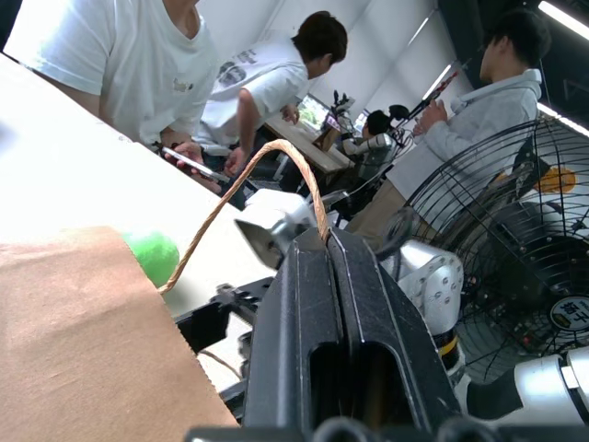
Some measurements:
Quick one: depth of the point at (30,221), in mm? 332 mm.
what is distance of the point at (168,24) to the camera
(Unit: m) 0.816 m.
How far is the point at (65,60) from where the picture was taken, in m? 0.690 m.
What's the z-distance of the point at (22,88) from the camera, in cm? 58.1 cm.
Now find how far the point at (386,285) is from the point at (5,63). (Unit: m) 0.834 m.
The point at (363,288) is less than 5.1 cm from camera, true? No.
